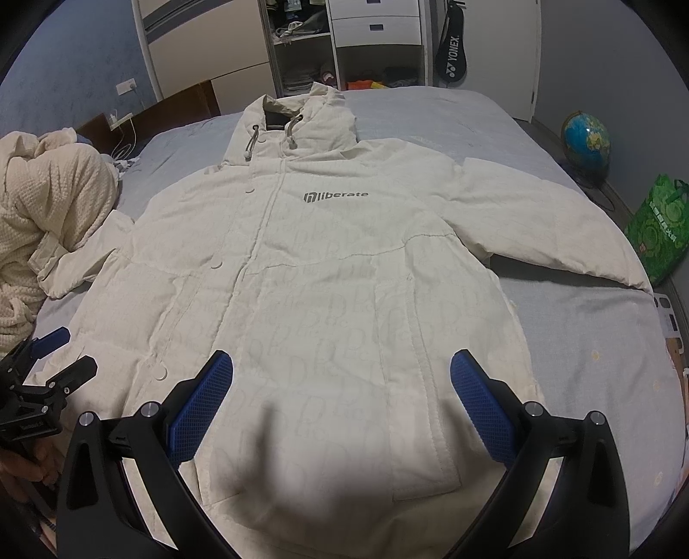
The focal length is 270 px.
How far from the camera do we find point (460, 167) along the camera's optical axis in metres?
0.323

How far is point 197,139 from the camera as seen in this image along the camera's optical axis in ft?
2.450

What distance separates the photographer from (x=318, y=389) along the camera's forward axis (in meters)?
0.152

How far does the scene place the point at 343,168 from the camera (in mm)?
356

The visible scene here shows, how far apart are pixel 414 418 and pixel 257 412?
94mm

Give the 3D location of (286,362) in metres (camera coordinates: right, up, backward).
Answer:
(-0.038, -0.055, -0.171)

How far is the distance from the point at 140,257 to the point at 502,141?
71.9 cm

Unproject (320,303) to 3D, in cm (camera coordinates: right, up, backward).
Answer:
(-1.8, -1.8, -21.0)

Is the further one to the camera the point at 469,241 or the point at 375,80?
the point at 375,80

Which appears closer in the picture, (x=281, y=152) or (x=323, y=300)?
(x=323, y=300)

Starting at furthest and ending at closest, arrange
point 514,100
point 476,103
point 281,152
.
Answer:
point 514,100
point 476,103
point 281,152

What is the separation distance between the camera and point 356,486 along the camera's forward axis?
0.347 feet

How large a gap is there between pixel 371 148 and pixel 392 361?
0.337 metres

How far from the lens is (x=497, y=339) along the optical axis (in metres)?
0.161

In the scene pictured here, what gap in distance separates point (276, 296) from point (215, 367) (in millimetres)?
134

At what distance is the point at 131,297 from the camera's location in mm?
242

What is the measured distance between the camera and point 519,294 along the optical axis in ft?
0.744

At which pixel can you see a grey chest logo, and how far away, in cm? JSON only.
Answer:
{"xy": [336, 197], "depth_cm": 31.3}
